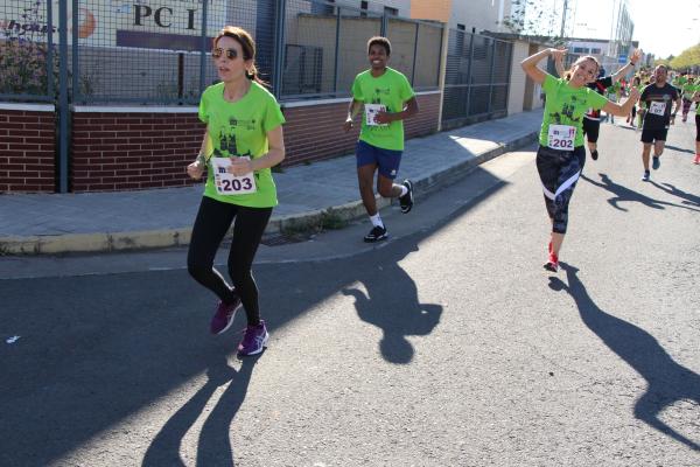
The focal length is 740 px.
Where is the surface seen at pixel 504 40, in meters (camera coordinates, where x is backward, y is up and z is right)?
(-24.66, 6.42, 5.14)

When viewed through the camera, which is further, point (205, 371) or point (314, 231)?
point (314, 231)

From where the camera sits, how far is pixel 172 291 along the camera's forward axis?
5.82 meters

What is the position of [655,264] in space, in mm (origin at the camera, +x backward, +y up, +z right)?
(-7391, -308, 3038)

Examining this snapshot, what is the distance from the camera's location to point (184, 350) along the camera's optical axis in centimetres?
469

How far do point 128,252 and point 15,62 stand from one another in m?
3.07

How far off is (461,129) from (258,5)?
10339 millimetres

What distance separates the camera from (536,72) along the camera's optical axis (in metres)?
6.69

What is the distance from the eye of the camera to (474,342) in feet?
16.6

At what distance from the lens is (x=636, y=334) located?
538 cm

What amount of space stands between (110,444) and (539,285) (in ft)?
13.6

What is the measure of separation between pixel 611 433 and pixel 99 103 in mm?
6819

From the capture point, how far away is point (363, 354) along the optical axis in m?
4.76

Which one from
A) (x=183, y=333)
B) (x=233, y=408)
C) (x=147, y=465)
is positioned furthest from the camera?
(x=183, y=333)

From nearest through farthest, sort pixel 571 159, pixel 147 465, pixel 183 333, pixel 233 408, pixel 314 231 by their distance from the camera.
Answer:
pixel 147 465 → pixel 233 408 → pixel 183 333 → pixel 571 159 → pixel 314 231

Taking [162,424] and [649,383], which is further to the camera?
[649,383]

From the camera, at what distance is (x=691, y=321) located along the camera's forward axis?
226 inches

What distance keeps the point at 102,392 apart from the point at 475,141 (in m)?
14.0

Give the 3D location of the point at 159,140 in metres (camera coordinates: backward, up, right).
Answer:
(-8.94, 1.12, -2.30)

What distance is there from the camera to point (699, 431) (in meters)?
3.94

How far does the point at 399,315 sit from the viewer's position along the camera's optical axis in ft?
18.2

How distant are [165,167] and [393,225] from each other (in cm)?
288
